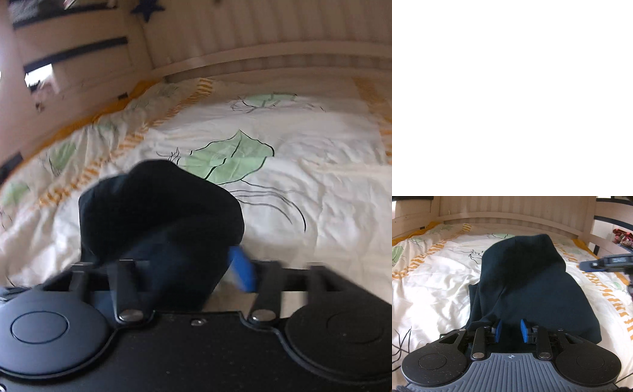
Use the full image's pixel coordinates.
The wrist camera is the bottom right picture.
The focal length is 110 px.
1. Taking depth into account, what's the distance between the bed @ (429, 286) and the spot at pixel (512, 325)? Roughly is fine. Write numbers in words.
two hundred fifty-six millimetres
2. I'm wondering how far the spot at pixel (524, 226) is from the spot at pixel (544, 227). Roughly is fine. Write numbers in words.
two hundred thirty-four millimetres
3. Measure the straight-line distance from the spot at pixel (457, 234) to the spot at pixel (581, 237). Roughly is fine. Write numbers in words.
one thousand four hundred thirteen millimetres
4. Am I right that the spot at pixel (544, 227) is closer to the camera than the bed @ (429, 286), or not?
no
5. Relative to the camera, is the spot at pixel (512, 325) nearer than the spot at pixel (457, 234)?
yes
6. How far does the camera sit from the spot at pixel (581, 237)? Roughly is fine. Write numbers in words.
one thousand eighty-one millimetres
